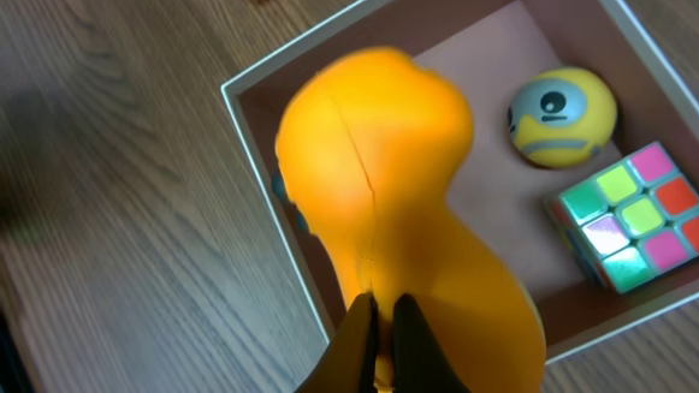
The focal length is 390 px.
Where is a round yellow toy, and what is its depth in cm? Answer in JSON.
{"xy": [562, 111], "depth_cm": 20.3}
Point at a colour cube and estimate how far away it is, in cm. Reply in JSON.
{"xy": [638, 224], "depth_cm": 18.9}
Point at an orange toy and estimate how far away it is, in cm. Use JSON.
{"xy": [391, 130], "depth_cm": 9.7}
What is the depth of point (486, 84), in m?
0.272
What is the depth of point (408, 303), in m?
0.086
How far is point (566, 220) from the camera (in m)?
0.211
